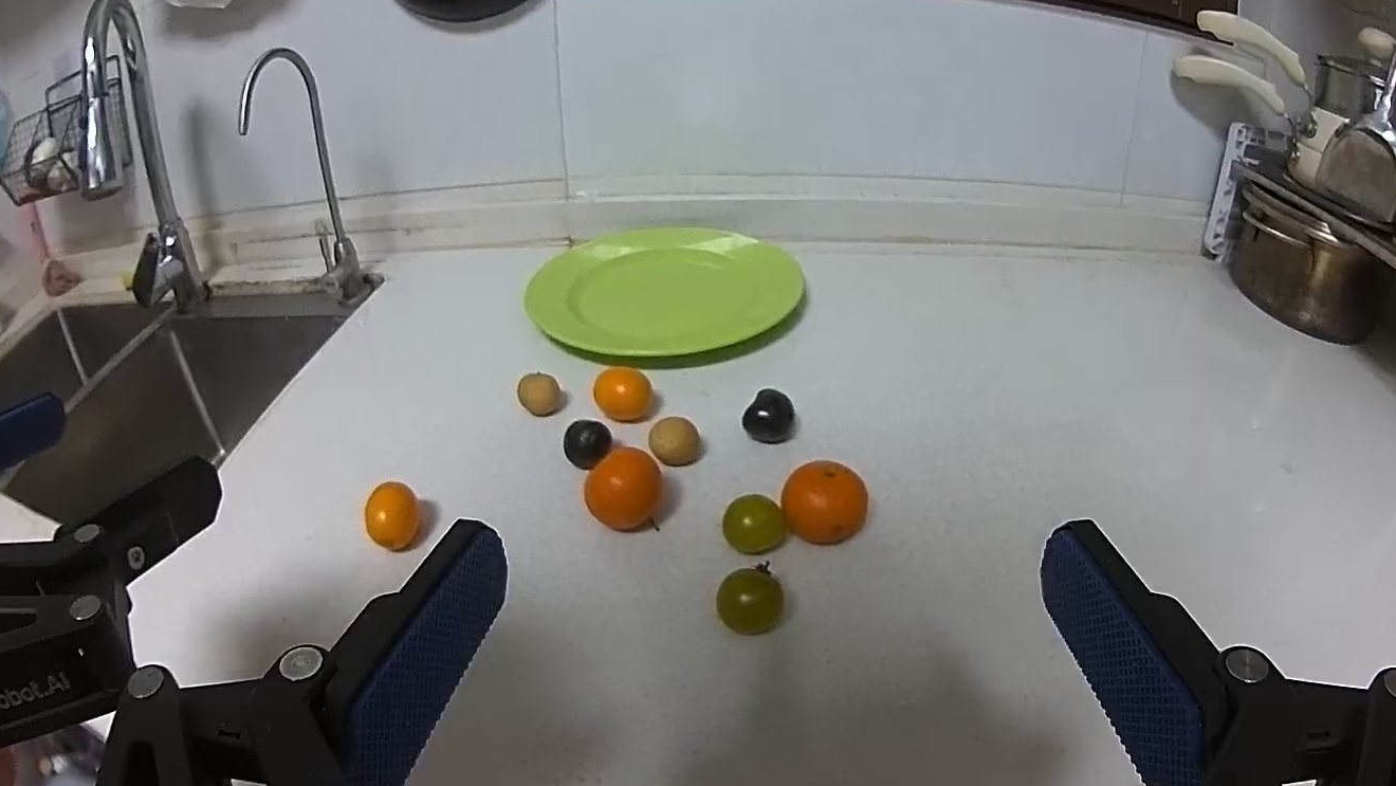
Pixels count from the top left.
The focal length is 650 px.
**What is the true 3D distance from the green fruit seen at <750, 598> to the green plate seen at <649, 292> (millimeters)?**
A string stretched from the green fruit seen at <750, 598> to the green plate seen at <649, 292> would measure 314 millimetres.

**Do you know how wide the small orange seen at <826, 501> is (millimeters)?**
To grasp the small orange seen at <826, 501>, the gripper must open about 40 millimetres.

**Which is farther from the spot the photo was taken from, the green plate or the green fruit seen at <750, 598>?**
Seen from the camera, of the green plate and the green fruit seen at <750, 598> the further one is the green plate.

